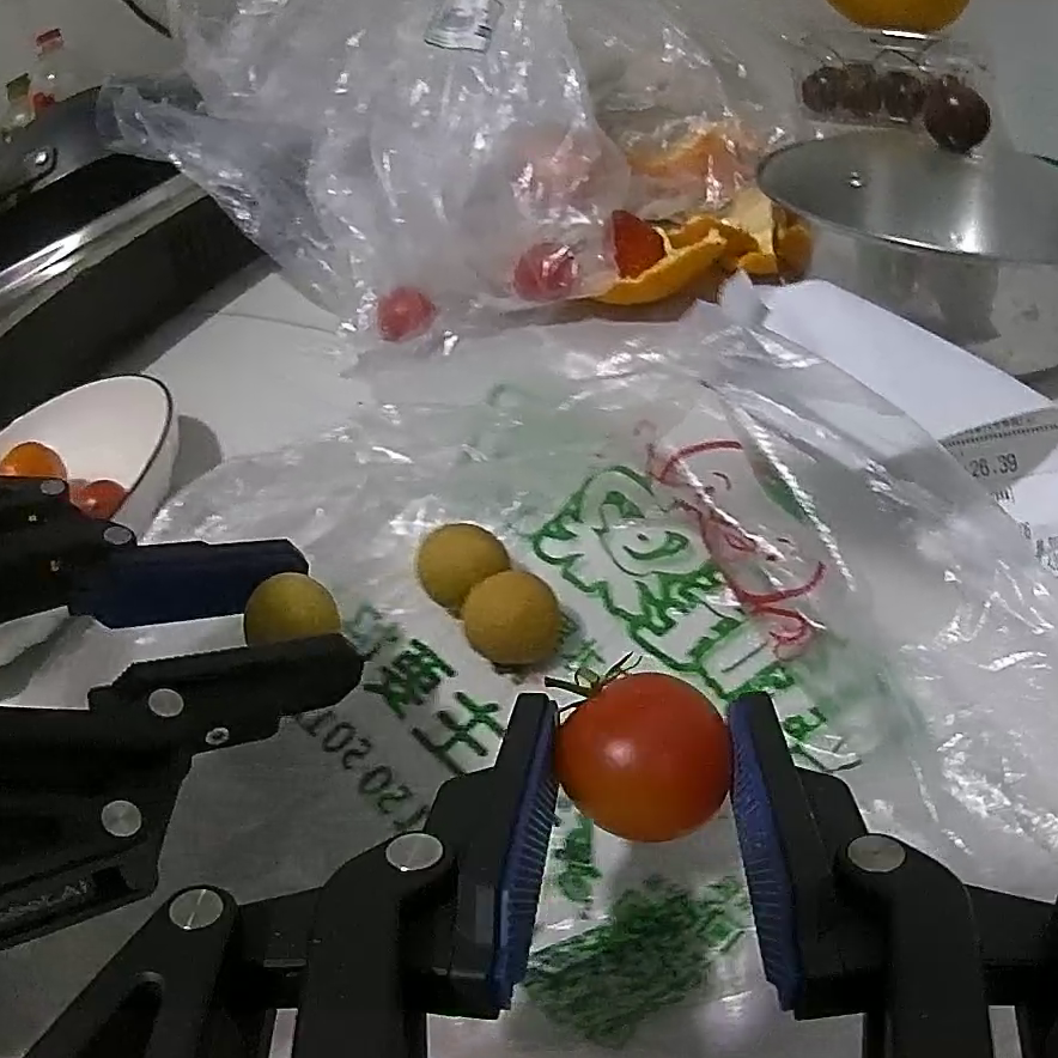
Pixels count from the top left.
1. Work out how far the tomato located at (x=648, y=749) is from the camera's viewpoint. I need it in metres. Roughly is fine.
I'd estimate 0.11 m.
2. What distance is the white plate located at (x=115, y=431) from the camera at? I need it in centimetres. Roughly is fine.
28 cm from the camera.
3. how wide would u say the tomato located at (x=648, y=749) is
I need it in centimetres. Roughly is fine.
3 cm or so.
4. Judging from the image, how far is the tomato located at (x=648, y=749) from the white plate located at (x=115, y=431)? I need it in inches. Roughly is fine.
Around 12 in, point to point.
